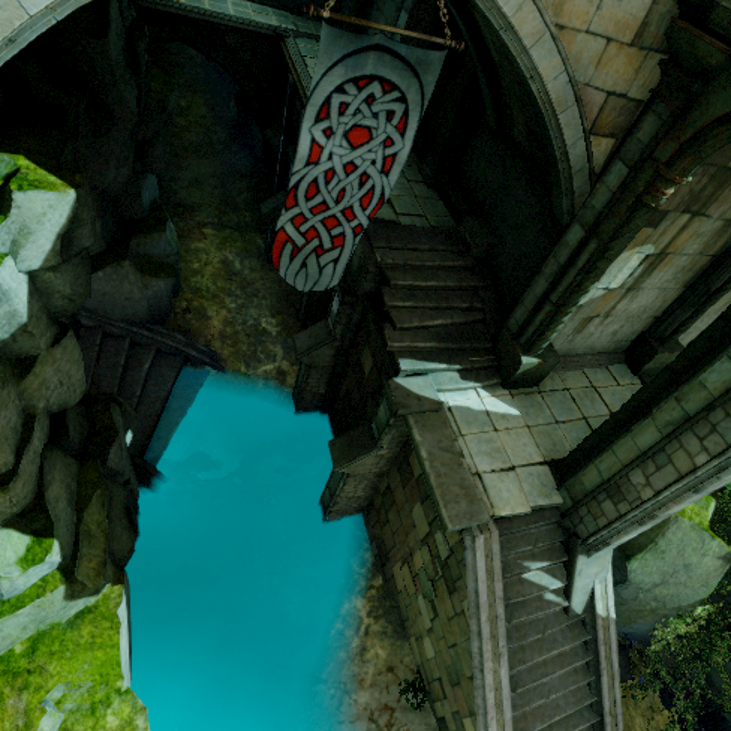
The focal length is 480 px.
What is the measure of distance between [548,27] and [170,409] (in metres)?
12.3

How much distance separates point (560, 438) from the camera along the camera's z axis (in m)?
9.81

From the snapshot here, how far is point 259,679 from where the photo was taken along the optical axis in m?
10.8

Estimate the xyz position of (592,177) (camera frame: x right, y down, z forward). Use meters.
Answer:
(3.94, -3.26, 7.87)

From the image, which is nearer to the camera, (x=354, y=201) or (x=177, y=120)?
(x=354, y=201)

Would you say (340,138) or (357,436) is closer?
(340,138)

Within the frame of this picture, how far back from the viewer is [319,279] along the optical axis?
9.13 m

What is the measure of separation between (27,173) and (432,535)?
339 inches

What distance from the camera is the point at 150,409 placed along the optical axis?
13.3 metres

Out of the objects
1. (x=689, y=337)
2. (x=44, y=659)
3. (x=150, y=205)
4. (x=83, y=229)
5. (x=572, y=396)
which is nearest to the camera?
(x=83, y=229)

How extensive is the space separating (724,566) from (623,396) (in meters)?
3.95

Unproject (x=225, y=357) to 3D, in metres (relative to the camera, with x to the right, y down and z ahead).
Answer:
(-4.23, -0.29, 15.08)

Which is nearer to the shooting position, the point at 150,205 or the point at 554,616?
the point at 554,616

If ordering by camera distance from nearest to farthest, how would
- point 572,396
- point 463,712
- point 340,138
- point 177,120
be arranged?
point 340,138
point 463,712
point 572,396
point 177,120

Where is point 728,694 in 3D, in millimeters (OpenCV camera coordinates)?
(7874, 7083, 10122)

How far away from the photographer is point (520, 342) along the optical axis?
976 cm

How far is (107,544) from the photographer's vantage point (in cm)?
878

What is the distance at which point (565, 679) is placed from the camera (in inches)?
354

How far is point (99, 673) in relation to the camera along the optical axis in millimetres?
7876

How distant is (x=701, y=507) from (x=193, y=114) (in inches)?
915

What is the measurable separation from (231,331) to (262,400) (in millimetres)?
2457

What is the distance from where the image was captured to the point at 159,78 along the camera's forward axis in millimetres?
12567

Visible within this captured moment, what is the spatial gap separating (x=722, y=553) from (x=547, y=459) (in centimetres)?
425
